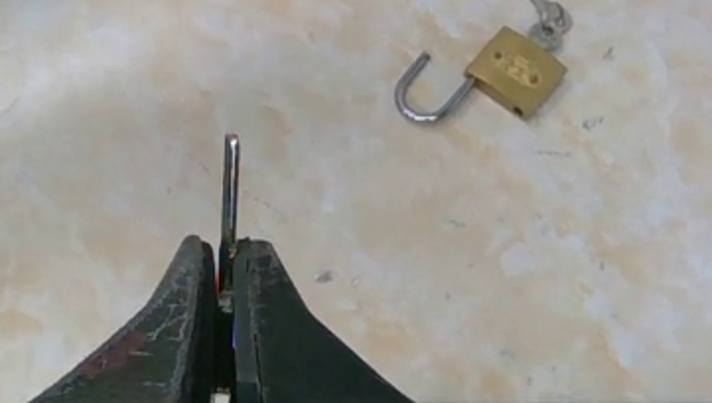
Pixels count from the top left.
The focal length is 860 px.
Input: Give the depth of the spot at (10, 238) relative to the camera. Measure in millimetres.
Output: 390 millimetres.
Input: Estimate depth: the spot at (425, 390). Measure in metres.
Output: 0.375 metres from the camera.
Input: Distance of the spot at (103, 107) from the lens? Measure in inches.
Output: Roughly 16.1 inches from the viewpoint.
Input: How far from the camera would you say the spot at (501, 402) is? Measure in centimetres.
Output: It's about 37.4 centimetres away.
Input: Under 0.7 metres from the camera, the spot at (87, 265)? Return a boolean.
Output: True
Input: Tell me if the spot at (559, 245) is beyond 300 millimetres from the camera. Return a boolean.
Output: True
